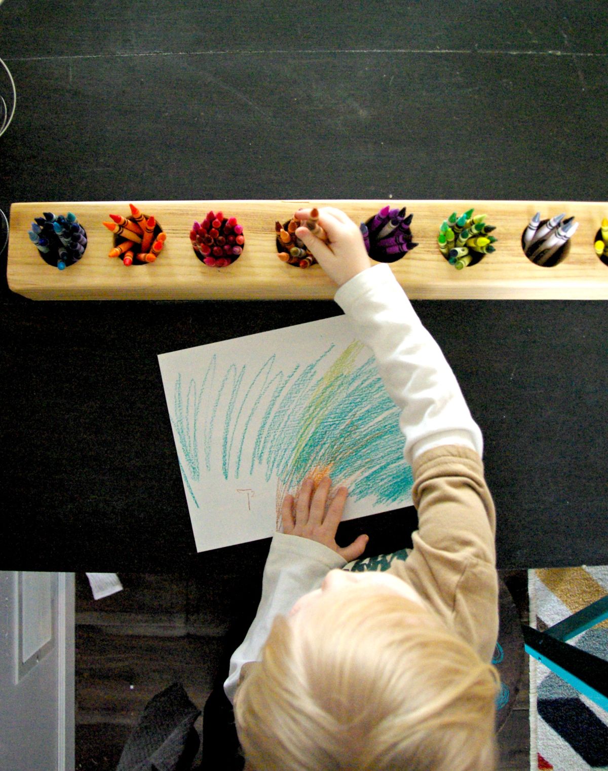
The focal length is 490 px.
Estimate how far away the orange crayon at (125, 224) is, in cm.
48.8
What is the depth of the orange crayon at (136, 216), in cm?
48.7
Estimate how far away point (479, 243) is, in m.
0.488
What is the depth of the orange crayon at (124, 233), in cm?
48.8
